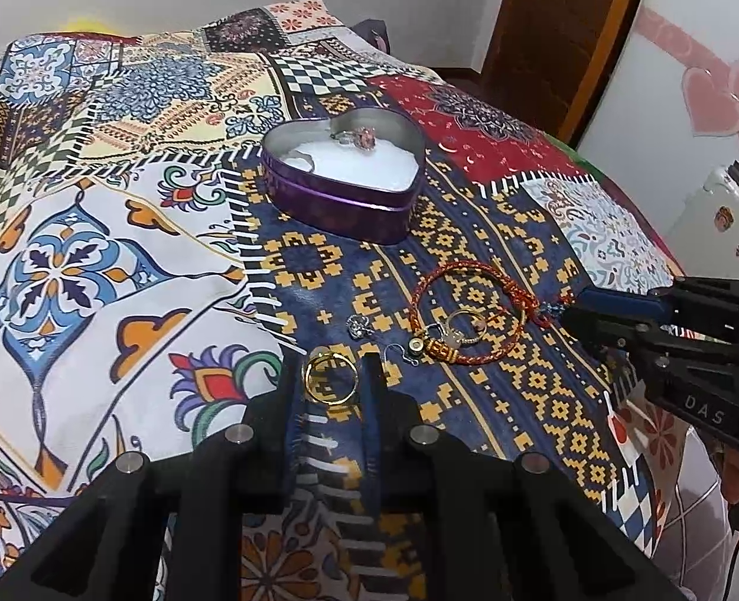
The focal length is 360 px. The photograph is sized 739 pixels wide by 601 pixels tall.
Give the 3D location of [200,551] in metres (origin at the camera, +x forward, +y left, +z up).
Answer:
(0.046, 0.027, -0.044)

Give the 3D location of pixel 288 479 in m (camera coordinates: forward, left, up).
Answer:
(0.074, 0.017, -0.041)

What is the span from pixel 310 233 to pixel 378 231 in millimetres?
38

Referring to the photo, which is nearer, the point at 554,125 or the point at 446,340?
the point at 446,340

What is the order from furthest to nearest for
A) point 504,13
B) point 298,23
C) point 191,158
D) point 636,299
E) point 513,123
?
point 504,13 > point 298,23 > point 513,123 > point 191,158 > point 636,299

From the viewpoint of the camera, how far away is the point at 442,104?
0.295 meters

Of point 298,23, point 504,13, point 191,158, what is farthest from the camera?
point 504,13

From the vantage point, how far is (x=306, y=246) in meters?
0.188

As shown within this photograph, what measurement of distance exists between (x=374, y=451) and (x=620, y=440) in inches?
5.22

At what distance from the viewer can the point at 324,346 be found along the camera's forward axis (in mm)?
153

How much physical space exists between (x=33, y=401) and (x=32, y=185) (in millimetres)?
159

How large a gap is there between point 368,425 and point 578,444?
10.4cm

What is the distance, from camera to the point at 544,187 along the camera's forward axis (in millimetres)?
236

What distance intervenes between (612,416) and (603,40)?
116.5 cm

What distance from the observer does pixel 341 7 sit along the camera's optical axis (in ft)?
3.899

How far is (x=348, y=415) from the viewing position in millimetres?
130

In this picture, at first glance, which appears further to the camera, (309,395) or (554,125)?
(554,125)

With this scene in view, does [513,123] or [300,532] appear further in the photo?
[513,123]

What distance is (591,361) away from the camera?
6.30 inches

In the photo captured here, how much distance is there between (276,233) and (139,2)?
133.0 centimetres

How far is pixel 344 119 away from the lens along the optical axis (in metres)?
0.218

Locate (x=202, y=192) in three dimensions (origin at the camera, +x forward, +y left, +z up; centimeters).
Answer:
(19.9, 10.2, 6.6)

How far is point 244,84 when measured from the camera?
0.856 ft
